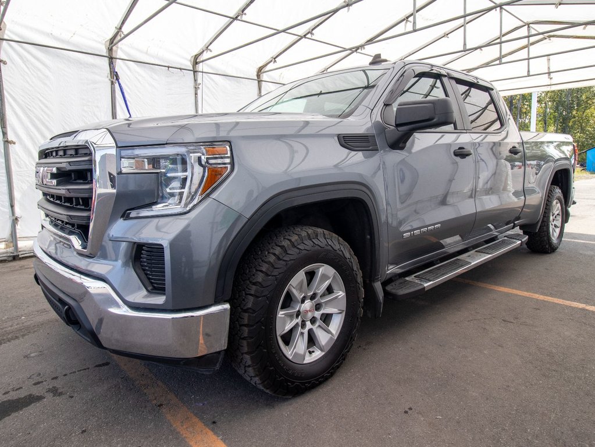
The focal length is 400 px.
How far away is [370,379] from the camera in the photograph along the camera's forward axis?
229 cm

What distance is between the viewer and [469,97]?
3561 mm

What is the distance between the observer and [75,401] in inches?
83.8

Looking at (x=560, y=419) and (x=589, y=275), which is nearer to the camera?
(x=560, y=419)

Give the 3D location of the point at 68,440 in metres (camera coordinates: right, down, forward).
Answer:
(-1.05, 0.99, 1.83)

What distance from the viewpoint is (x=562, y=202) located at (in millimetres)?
5016

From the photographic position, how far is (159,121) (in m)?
1.96

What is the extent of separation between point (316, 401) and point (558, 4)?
378 inches

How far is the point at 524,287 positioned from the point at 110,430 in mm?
3636

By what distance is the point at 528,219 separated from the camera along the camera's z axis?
168 inches

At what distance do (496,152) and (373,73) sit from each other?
4.66 ft

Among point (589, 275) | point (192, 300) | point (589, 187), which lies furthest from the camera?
point (589, 187)

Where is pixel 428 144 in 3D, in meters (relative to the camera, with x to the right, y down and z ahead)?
(0.90, -0.55, 2.75)

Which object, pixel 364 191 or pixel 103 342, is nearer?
pixel 103 342

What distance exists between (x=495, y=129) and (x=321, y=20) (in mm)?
5451

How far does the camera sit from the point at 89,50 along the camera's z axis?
6.45 metres

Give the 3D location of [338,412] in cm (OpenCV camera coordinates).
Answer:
(20, 94, 199)

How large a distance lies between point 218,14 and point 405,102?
5.80 metres

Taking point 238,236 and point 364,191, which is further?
point 364,191

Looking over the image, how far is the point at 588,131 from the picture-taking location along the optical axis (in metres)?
45.2

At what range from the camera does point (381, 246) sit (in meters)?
2.43

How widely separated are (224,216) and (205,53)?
7429mm

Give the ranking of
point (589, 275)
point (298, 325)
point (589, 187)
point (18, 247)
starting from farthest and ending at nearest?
point (589, 187), point (18, 247), point (589, 275), point (298, 325)
